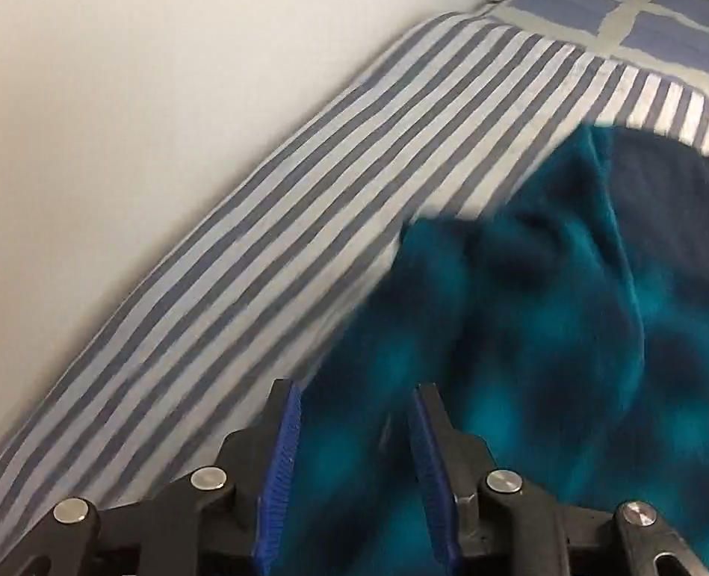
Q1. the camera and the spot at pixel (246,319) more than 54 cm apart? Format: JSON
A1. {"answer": false}

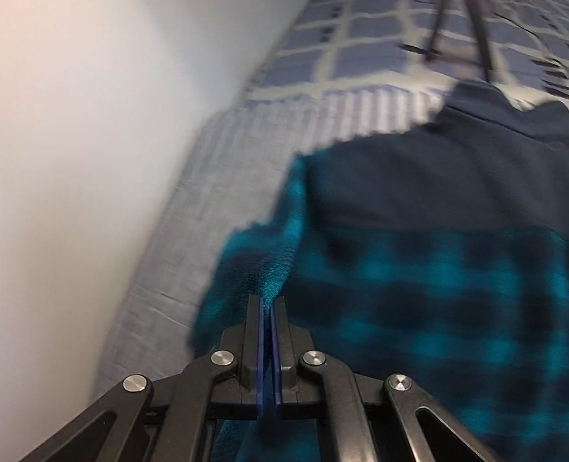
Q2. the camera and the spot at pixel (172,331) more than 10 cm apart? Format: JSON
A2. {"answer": true}

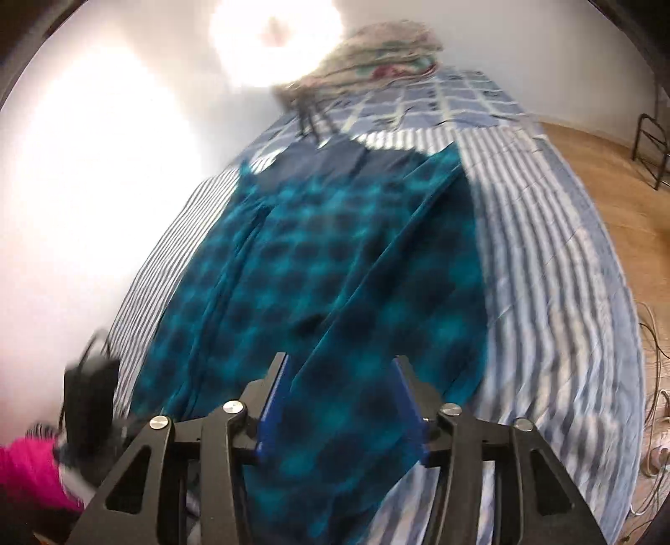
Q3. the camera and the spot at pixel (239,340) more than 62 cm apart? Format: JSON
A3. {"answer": false}

